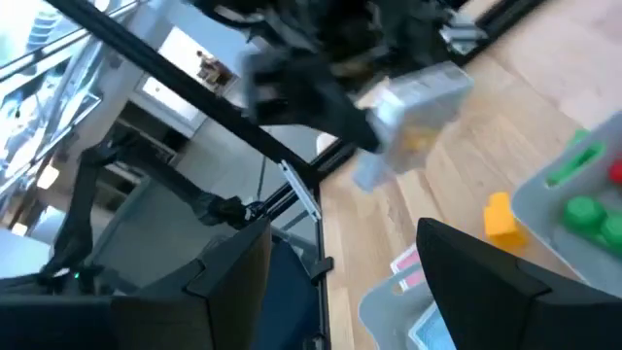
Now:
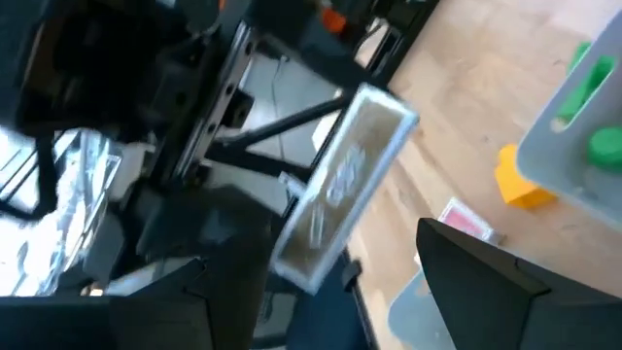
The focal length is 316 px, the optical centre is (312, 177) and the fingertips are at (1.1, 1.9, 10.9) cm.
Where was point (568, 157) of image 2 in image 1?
[547, 212]
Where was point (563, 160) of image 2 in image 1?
[543, 213]
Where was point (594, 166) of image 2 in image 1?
[562, 225]
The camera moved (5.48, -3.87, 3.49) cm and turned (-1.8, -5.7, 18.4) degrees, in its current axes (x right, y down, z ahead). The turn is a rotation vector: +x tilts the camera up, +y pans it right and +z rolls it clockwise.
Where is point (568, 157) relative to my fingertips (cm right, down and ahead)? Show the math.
In image 1: (547, 212)
Lens distortion: small
Corrected for the turn = (547, 212) rotated by (1.8, 5.7, -18.4) degrees = (597, 117)
Disparity in y = 117 − 157 = -40 px
Pixels from centre = 117 − 177 = -60 px
Depth = (focal length × move down − pixels from centre × move ahead) ÷ disparity = (316 × (-3.87) − (-60) × 3.49) ÷ (-40) = (-1222.92 − (-209.4)) ÷ (-40) = -1013.52 ÷ (-40) = 25.3 cm
Right of the camera ≈ 20.8 cm
Down from the camera ≈ -1.6 cm
From the fingertips = (right, down, depth) − fingertips = (20.8, -1.6, 25.3) − (1.1, 1.9, 10.9) = (19.7, -3.5, 14.4) cm
Between the fingers? no
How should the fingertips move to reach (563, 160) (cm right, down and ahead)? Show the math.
In image 1: (543, 213)
Lens distortion: small
Corrected for the turn = (543, 213) rotated by (1.8, 5.7, -18.4) degrees = (593, 119)
Disparity in y = 119 − 160 = -41 px
Pixels from centre = 119 − 177 = -58 px
Depth = (focal length × move down − pixels from centre × move ahead) ÷ disparity = (316 × (-3.87) − (-58) × 3.49) ÷ (-41) = (-1222.92 − (-202.42)) ÷ (-41) = -1020.5 ÷ (-41) = 24.9 cm
Right of the camera ≈ 20.1 cm
Down from the camera ≈ -1.4 cm
From the fingertips = (right, down, depth) − fingertips = (20.1, -1.4, 24.9) − (1.1, 1.9, 10.9) = (19.0, -3.3, 14.0) cm
Between the fingers? no
